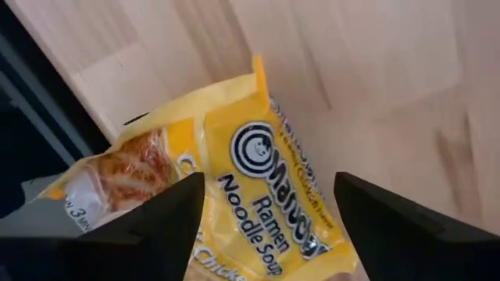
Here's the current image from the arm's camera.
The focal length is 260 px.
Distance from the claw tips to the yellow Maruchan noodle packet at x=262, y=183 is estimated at 0.006m.
